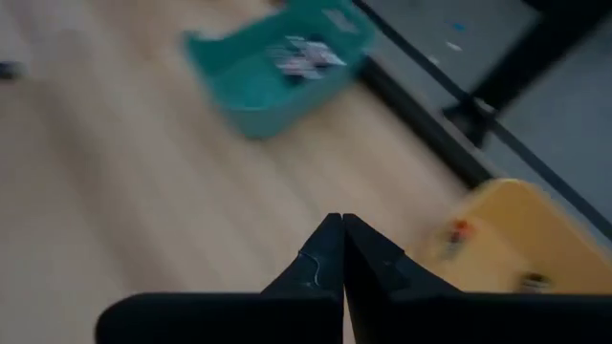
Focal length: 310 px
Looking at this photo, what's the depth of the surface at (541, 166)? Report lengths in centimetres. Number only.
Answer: 129.3
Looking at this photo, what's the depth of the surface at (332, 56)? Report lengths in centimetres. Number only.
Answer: 31.2
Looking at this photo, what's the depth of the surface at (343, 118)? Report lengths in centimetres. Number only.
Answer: 30.2
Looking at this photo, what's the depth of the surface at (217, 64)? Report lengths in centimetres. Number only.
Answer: 29.0
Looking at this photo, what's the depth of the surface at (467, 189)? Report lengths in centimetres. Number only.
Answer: 28.4
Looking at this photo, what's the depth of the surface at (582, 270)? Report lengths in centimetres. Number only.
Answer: 21.8
